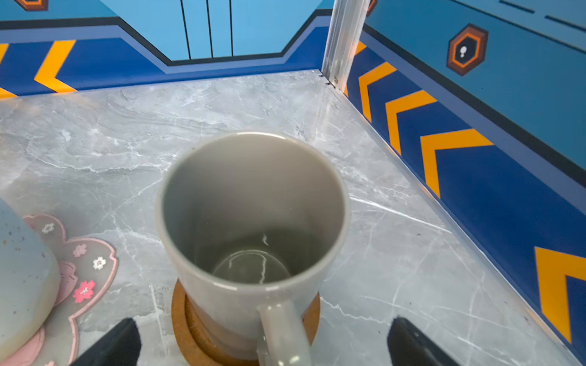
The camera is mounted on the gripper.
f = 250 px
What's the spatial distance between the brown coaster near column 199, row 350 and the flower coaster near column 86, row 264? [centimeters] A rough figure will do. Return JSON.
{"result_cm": 12}

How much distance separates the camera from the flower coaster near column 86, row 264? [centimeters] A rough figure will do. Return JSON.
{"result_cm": 19}

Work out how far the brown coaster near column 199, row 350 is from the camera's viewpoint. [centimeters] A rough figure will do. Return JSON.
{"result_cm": 16}

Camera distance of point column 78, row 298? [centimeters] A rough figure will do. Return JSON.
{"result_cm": 17}

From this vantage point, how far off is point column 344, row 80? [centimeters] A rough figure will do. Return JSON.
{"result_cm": 51}

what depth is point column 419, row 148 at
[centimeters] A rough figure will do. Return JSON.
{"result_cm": 38}

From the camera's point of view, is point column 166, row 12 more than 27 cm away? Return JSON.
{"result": true}

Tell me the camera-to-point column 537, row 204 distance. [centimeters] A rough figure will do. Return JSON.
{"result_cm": 27}

